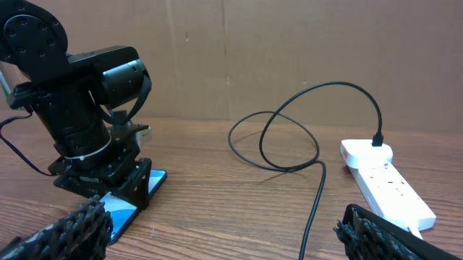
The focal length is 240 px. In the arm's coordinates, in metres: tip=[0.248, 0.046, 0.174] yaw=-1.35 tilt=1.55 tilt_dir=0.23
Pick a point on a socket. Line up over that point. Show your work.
Socket: pixel (391, 189)
Going straight down, the gripper lands: below the picture
Offset right in the picture ≈ 0.215 m
Offset up in the picture ≈ 0.185 m
Picture right, in the arm's axes = (cos(yaw), sin(yaw)) = (cos(-1.35), sin(-1.35)) = (0.219, -0.976)
Picture up, in the arm's axes = (-sin(yaw), cos(yaw)) = (0.976, 0.219)
Move = offset right · picture right + offset up · picture up = 0.215 · (0.219, -0.976) + 0.185 · (0.976, 0.219) = (0.228, -0.169) m
New position = tip + move = (0.248, 0.046) + (0.228, -0.169) = (0.476, -0.123) m
Distance to move = √(0.228² + (-0.169)²) = 0.284 m
Lined up to begin with (within 0.02 m)? 0.284 ≥ 0.02, so no
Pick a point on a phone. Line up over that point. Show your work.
Phone: pixel (119, 214)
Going straight down, the gripper lands: below the picture
Offset right in the picture ≈ -0.166 m
Offset up in the picture ≈ 0.175 m
Picture right, in the arm's axes = (cos(yaw), sin(yaw)) = (cos(-1.35), sin(-1.35)) = (0.219, -0.976)
Picture up, in the arm's axes = (-sin(yaw), cos(yaw)) = (0.976, 0.219)
Move = offset right · picture right + offset up · picture up = -0.166 · (0.219, -0.976) + 0.175 · (0.976, 0.219) = (0.134, 0.200) m
New position = tip + move = (0.248, 0.046) + (0.134, 0.200) = (0.382, 0.246) m
Distance to move = √(0.134² + 0.200²) = 0.241 m
Lined up to begin with (within 0.02 m)? 0.241 ≥ 0.02, so no
